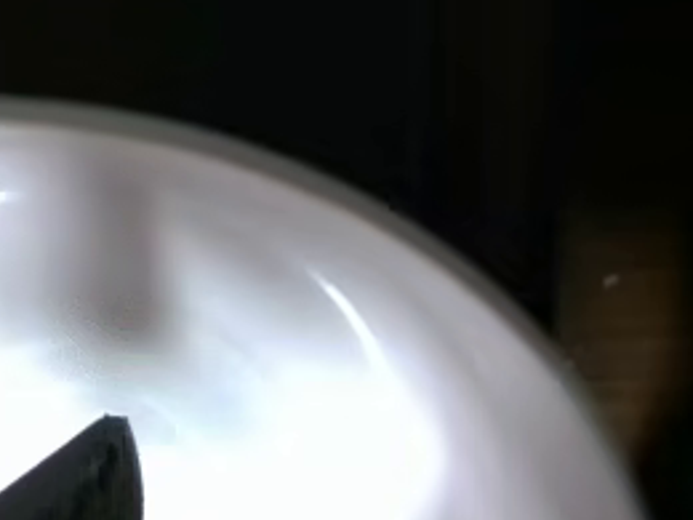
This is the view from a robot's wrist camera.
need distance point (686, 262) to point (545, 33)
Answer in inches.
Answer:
around 1.6 inches
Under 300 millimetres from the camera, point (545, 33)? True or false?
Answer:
true
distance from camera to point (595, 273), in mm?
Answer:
around 123 millimetres
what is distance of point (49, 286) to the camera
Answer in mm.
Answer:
around 115 millimetres
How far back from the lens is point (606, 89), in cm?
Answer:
around 11.6 centimetres
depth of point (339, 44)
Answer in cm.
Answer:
around 11.0 centimetres
